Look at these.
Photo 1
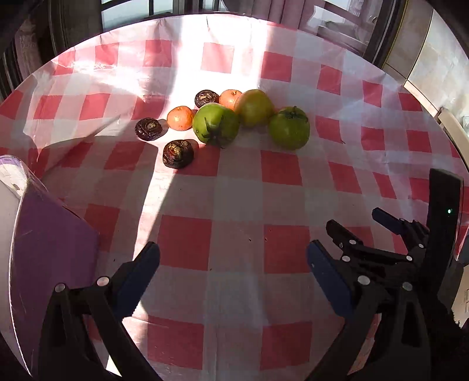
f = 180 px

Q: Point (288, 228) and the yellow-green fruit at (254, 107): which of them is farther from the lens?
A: yellow-green fruit at (254, 107)
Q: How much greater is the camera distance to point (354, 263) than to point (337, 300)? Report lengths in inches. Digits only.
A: 1.8
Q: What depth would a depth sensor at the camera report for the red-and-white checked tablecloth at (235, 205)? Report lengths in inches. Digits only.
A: 8.0
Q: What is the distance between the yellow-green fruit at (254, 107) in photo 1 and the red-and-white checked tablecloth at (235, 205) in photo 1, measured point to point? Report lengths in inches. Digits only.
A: 5.5
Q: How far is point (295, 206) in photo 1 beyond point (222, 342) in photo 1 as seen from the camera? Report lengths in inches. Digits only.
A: 3.3
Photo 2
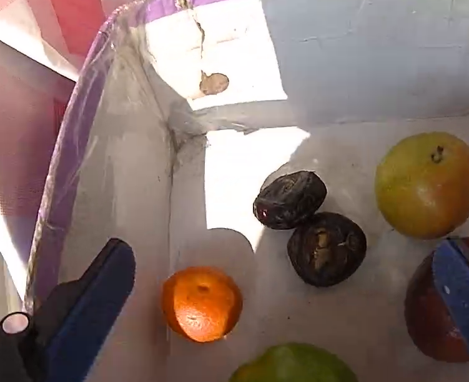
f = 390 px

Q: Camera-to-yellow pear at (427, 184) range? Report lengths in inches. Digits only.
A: 6.7
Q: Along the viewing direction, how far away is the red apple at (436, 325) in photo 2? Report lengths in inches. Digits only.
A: 6.1
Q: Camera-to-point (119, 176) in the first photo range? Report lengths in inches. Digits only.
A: 8.1
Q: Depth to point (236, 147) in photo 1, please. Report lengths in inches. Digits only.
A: 9.8
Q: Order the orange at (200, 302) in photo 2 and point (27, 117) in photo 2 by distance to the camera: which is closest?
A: point (27, 117) in photo 2
